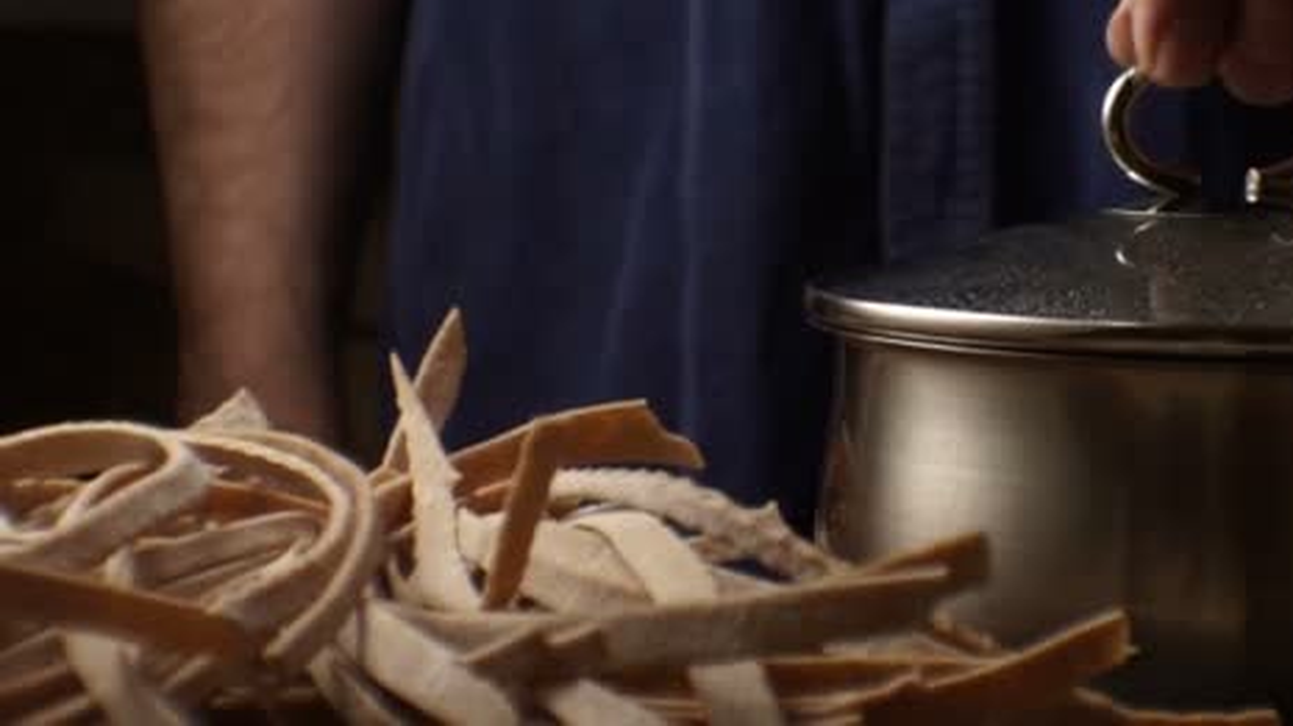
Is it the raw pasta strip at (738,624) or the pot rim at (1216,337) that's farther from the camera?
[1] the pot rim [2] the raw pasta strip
1
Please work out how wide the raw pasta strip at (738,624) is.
0.01 meters
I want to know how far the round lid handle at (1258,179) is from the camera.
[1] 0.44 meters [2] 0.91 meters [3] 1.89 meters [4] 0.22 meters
2
